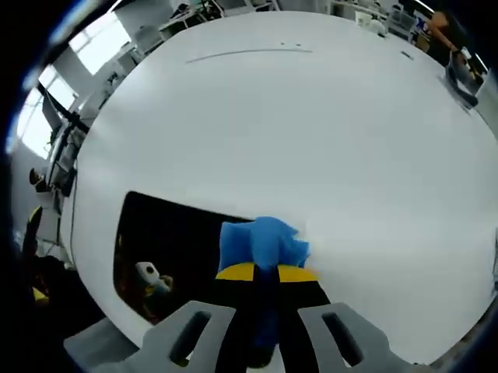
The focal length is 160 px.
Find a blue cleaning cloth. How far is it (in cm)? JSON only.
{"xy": [263, 241], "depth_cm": 11.1}
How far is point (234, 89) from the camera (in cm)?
20.7
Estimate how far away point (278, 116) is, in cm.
17.8
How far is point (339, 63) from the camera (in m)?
0.207
